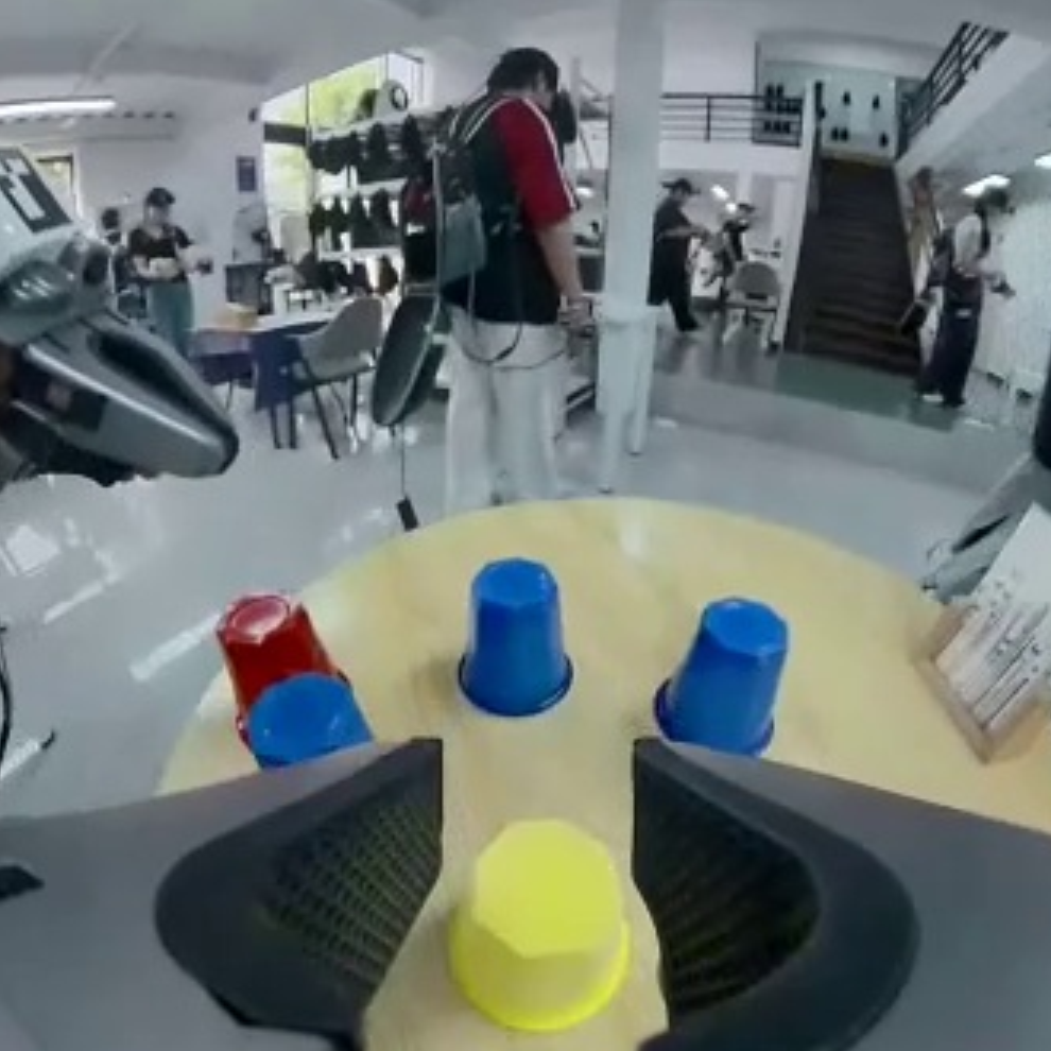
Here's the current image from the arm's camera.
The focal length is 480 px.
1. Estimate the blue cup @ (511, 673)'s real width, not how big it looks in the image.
about 2.1 in
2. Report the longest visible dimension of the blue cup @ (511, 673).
about 3.7 in
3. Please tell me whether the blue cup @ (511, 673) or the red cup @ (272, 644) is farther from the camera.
the blue cup
